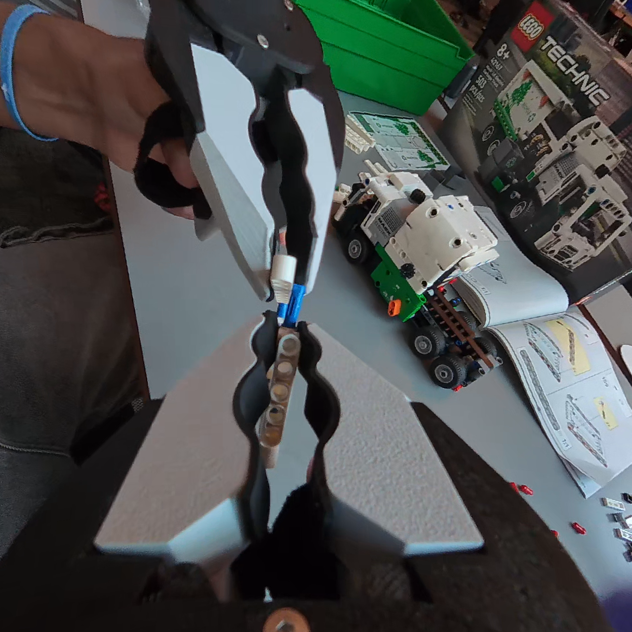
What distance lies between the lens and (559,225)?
0.550 m

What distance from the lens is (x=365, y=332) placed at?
0.361m

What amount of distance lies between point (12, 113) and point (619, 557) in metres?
0.576

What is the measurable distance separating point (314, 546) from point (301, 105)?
0.225 m

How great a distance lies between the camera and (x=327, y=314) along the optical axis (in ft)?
1.162

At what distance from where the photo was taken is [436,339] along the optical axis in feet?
1.158

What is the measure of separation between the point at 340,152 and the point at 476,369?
0.782 feet

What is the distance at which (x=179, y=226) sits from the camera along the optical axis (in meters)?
0.337

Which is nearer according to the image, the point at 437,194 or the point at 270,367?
the point at 270,367

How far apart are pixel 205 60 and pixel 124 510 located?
0.168 meters

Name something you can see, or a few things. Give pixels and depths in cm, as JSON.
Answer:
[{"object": "green bin", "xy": [371, 38], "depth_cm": 56.9}, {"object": "open instruction booklet", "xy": [557, 369], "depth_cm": 44.0}, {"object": "blue pin", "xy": [294, 301], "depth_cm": 14.9}]

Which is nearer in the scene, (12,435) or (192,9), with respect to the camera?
(192,9)

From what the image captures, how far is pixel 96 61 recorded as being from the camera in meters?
0.216

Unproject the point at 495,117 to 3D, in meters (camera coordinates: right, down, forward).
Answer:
(0.251, -0.273, 0.612)

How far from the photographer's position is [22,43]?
22.4 cm

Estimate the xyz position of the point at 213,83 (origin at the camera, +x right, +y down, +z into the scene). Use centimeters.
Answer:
(-4.1, -8.8, 16.2)

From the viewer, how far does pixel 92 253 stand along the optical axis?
449 mm

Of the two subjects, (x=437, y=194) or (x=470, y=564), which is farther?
(x=437, y=194)
